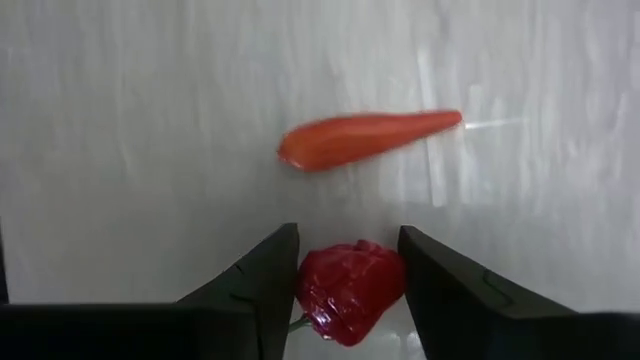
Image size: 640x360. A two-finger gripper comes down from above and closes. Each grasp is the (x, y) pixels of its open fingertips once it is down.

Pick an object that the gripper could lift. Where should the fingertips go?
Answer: [[360, 80], [380, 192]]

